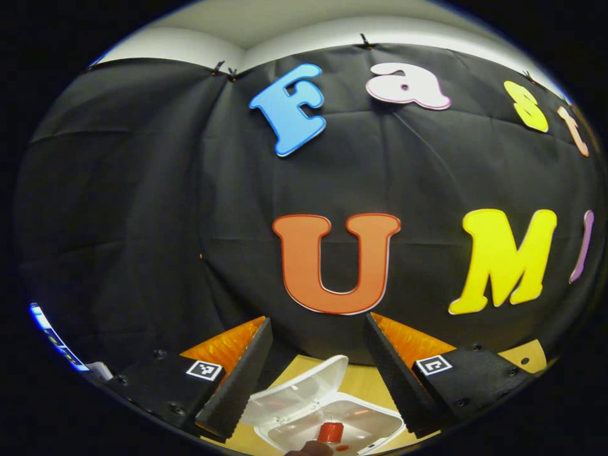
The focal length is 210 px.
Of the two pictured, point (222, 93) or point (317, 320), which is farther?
point (222, 93)

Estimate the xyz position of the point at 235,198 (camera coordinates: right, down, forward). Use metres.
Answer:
(-0.199, -0.098, 0.563)

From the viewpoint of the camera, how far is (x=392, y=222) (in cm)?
41.6

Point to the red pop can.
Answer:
[330, 432]

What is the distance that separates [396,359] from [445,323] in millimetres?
472

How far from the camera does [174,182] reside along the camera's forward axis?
522 millimetres

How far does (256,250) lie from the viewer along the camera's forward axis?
545mm

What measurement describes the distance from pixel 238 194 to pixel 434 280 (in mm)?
576

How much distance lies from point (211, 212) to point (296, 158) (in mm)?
319

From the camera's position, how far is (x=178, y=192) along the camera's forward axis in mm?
536

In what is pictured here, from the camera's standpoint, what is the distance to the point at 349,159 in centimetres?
45.4

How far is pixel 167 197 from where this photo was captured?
0.508 metres

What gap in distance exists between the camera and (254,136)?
554 mm

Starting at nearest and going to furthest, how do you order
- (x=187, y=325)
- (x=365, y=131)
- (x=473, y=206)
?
(x=473, y=206), (x=365, y=131), (x=187, y=325)

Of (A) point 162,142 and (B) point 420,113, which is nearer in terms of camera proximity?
(B) point 420,113

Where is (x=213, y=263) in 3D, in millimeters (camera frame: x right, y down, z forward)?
(-288, 124, 590)

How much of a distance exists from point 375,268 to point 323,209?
19.8 cm

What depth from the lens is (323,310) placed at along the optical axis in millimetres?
481
